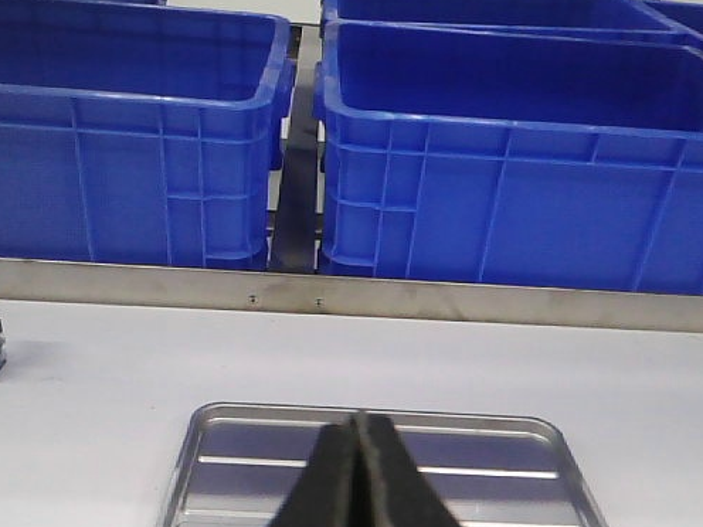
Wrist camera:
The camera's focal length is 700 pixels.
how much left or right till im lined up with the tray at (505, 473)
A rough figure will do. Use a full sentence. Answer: The left/right gap between the gripper fingers and the tray at (505, 473) measures 9 centimetres right.
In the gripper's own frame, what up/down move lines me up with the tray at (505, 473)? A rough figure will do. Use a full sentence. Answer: For the arm to point straight at the tray at (505, 473), its up/down shift in the gripper's own frame is 19 centimetres down.
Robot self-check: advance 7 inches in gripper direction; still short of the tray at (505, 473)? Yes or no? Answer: Yes
